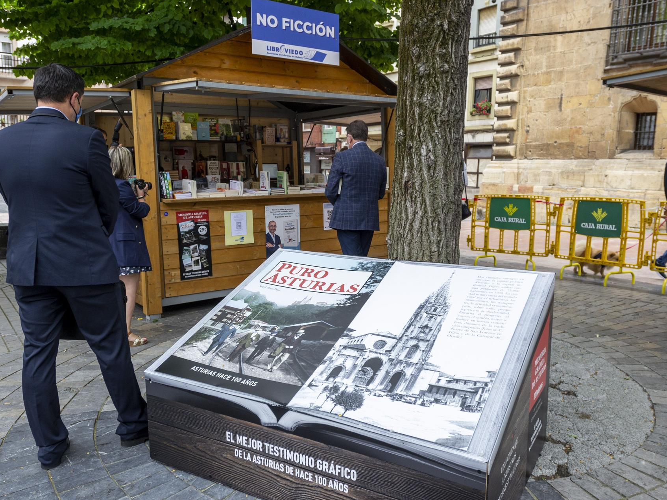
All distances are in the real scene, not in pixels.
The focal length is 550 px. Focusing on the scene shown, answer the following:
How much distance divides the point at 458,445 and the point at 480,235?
11751 millimetres

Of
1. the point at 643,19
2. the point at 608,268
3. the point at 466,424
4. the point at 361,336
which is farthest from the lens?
the point at 643,19

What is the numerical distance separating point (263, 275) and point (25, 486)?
1.60 metres

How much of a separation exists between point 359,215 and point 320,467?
12.3 ft

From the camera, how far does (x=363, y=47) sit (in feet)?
34.8

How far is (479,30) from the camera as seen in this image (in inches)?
1007

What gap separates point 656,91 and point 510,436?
6367mm

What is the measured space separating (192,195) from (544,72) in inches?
542

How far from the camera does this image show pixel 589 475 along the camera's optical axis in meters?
2.86

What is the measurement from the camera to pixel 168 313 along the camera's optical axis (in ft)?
20.7

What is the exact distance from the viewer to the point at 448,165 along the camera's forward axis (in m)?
3.58

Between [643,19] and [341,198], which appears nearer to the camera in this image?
[341,198]

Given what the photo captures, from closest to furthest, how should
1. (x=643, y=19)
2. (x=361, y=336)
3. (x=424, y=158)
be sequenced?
(x=361, y=336) < (x=424, y=158) < (x=643, y=19)

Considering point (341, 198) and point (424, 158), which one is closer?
point (424, 158)

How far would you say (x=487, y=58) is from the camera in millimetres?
24731

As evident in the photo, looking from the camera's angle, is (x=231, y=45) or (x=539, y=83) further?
(x=539, y=83)

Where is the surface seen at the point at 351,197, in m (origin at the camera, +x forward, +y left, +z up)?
(5.81, -0.19, 0.56)

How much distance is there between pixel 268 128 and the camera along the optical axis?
8831 mm

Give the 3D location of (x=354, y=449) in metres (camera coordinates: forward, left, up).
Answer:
(2.18, -0.08, -0.79)

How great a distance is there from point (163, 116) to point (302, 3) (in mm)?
3767

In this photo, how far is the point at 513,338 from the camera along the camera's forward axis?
7.45 ft

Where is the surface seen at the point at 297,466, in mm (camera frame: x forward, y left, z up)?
(2374, 156, -942)

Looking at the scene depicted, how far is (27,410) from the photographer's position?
9.43 feet
